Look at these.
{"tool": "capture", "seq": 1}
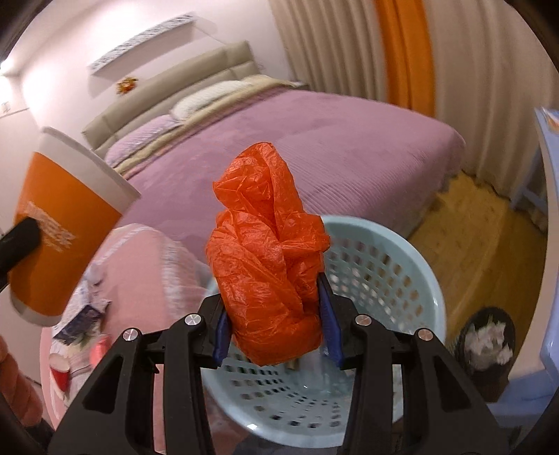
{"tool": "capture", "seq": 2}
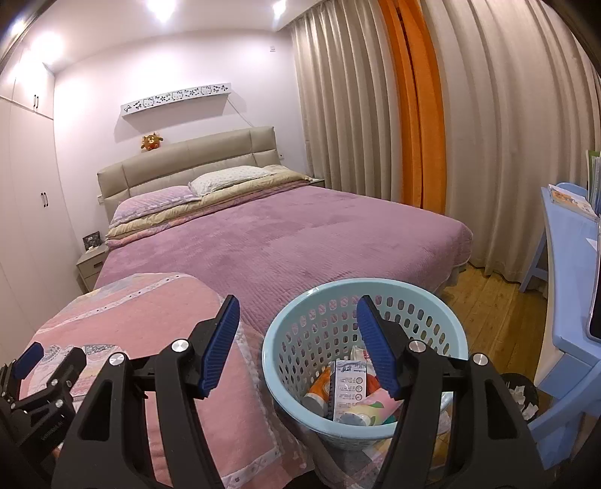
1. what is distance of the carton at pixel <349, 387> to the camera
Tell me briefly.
30.2 cm, roughly.
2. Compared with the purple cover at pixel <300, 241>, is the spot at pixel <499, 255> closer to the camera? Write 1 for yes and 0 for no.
0
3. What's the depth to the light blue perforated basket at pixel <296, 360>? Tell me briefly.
Close to 34.0 cm.
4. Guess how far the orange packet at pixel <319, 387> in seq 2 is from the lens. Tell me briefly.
Close to 33.6 cm.
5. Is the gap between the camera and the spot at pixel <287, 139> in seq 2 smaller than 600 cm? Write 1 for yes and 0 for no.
1
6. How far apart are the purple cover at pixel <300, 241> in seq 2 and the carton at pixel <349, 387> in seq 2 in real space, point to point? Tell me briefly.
Somewhere around 69.2 cm.
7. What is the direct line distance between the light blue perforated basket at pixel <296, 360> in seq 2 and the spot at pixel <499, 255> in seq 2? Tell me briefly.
Estimated: 165.0 cm.
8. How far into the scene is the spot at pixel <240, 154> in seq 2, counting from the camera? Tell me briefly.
Estimated at 216.3 cm.
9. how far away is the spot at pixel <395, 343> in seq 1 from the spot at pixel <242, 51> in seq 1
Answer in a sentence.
It's about 246.3 cm.
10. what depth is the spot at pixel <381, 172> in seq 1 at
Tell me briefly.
Roughly 56.7 cm.
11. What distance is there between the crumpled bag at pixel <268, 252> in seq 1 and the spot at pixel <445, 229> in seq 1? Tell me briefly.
Just about 120.4 cm.
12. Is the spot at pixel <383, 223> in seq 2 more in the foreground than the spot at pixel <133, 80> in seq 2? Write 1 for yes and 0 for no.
1
